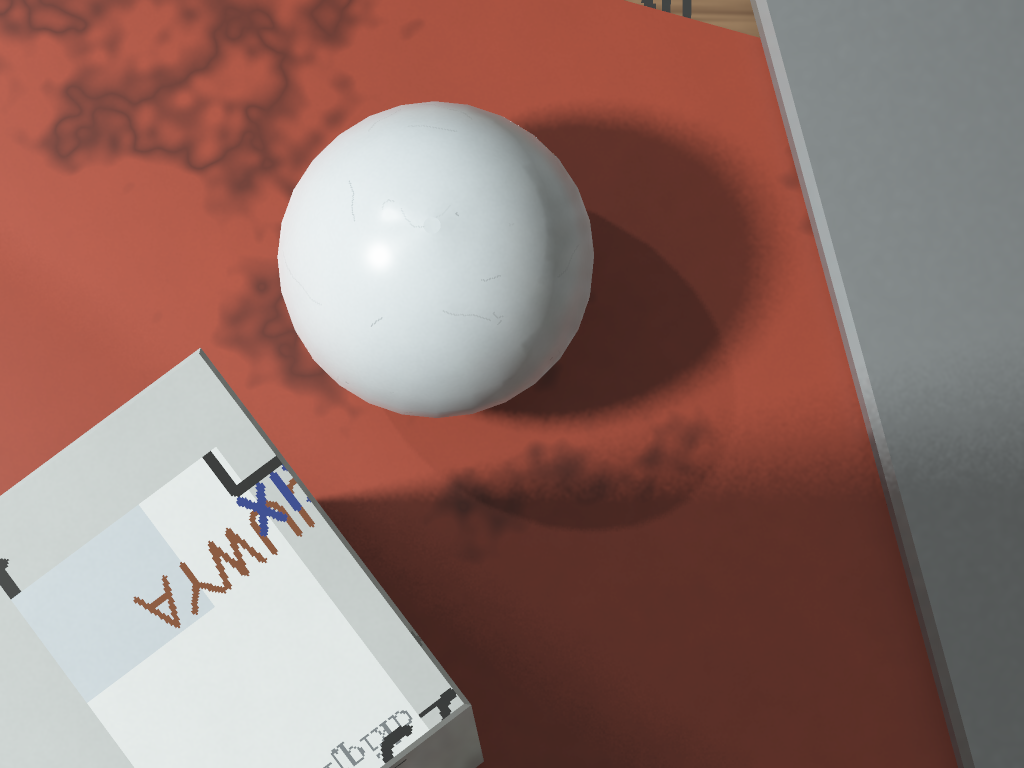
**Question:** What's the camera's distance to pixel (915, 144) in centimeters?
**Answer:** 68 centimeters

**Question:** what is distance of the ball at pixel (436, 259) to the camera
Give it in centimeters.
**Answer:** 62 centimeters

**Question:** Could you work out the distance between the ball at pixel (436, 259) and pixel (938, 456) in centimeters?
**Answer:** 12 centimeters

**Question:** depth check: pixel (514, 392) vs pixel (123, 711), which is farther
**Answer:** Pixel (514, 392)

